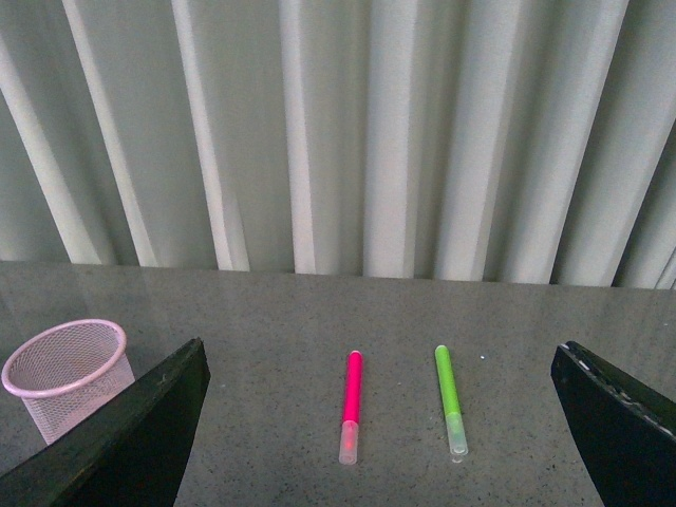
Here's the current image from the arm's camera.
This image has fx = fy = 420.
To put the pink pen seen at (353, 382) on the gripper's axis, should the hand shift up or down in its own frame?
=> Move down.
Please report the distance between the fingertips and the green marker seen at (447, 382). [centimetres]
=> Distance is 36.7 centimetres.
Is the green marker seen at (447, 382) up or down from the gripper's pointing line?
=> It's down.
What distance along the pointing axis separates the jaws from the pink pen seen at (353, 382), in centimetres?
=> Around 23.8 centimetres to go.
